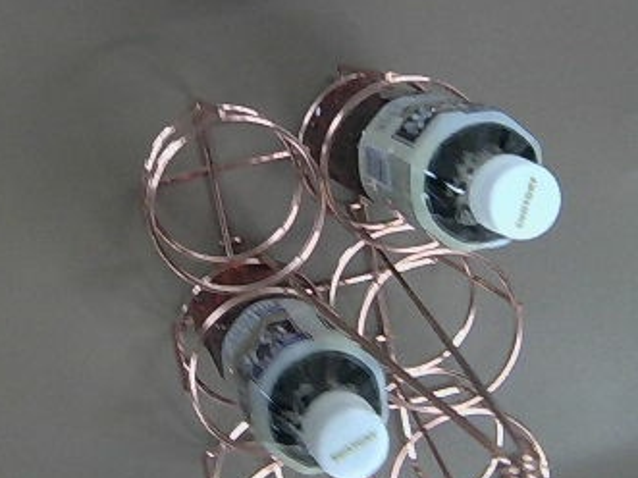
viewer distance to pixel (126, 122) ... 19 in
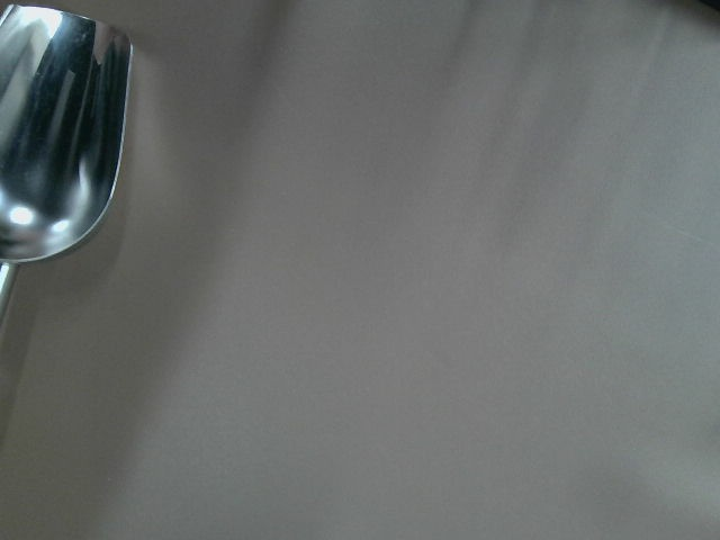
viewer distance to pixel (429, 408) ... 14 in
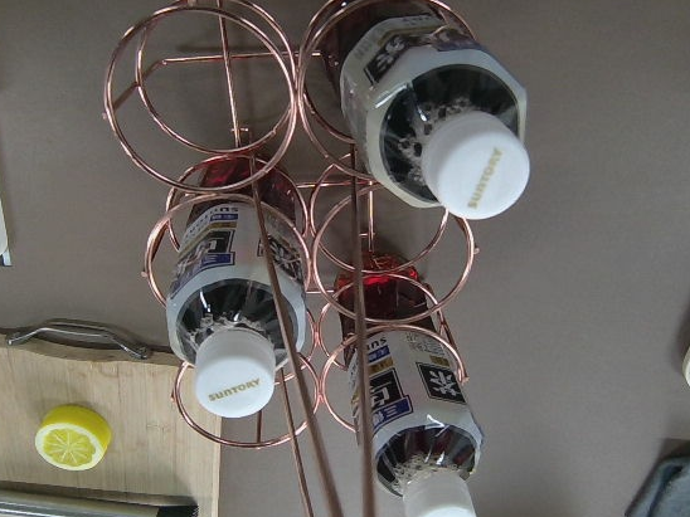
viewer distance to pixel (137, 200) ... 16 in
